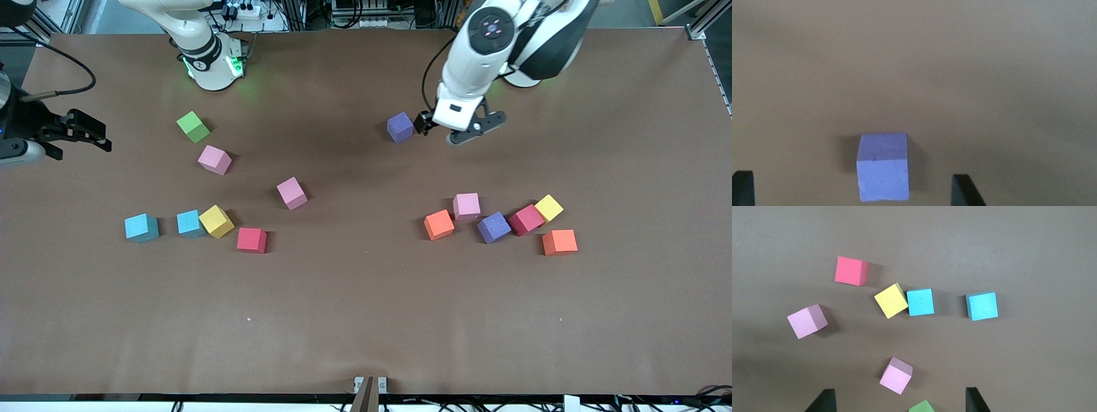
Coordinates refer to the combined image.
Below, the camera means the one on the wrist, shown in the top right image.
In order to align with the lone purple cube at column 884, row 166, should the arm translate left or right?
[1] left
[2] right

[2] right

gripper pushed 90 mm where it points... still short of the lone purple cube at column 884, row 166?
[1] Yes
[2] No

[1] Yes

